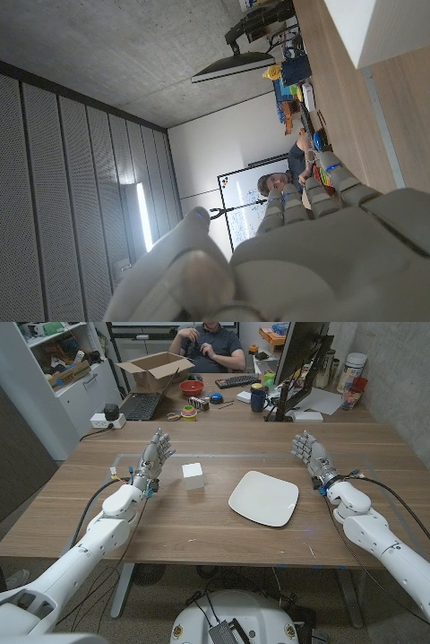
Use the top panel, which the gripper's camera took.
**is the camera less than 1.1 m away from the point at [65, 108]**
No.

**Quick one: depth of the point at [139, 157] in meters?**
2.17

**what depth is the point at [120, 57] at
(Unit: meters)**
1.45

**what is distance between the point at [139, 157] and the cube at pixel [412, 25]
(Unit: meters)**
2.25

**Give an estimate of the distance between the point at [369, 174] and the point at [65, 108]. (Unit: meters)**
1.93

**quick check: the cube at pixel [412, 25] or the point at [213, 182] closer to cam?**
cube at pixel [412, 25]

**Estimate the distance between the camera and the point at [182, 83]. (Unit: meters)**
1.84

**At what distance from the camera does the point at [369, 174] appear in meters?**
0.28

